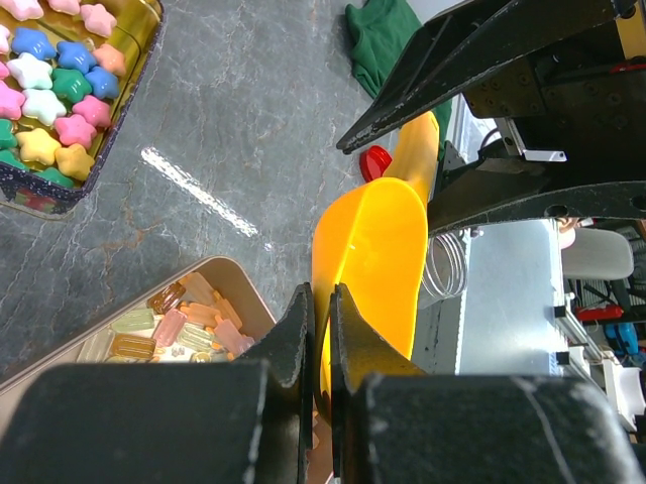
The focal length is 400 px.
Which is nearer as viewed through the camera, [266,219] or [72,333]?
[72,333]

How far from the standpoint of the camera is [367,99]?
22.13 inches

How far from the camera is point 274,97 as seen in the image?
0.428 metres

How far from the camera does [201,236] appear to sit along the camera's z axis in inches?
12.84

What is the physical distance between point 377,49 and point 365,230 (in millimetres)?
466

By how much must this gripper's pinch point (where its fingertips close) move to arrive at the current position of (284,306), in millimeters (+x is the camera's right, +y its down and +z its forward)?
(-40, 40, 220)

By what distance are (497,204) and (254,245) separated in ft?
0.745

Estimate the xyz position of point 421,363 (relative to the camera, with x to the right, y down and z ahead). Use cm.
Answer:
(11.6, 15.0, 49.4)

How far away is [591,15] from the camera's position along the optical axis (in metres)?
0.129

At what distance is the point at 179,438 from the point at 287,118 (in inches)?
17.03

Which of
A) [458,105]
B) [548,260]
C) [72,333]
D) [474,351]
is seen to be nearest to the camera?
[72,333]

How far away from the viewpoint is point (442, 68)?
0.533 feet

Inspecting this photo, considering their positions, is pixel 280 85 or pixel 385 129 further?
pixel 280 85

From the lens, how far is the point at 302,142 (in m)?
0.442

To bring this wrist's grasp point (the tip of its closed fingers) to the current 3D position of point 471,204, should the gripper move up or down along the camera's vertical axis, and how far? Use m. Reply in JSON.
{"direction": "up", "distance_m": 0.039}

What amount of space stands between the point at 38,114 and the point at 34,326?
0.436 feet

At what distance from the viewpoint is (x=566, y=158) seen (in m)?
0.193

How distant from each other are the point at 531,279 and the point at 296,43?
68.7cm

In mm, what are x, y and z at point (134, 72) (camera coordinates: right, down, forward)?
(-144, -127, 290)

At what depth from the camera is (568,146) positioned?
18.7 cm

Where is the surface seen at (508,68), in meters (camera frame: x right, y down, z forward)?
(0.084, -0.082, 0.183)

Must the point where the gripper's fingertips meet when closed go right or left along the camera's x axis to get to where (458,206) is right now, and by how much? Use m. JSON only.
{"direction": "right", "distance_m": 0.071}

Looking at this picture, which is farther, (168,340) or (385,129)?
(168,340)

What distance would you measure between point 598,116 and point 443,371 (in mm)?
422

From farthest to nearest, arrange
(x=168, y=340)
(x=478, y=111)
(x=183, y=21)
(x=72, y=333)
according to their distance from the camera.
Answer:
(x=183, y=21) > (x=168, y=340) > (x=72, y=333) > (x=478, y=111)

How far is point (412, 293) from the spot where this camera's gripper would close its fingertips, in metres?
0.059

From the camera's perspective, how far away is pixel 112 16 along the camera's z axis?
0.294m
